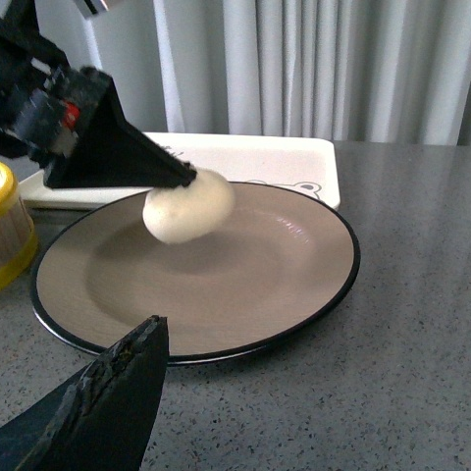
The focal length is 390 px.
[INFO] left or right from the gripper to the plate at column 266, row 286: left
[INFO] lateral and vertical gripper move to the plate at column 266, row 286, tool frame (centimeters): left: 2 / down: 10
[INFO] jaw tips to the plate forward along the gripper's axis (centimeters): 16
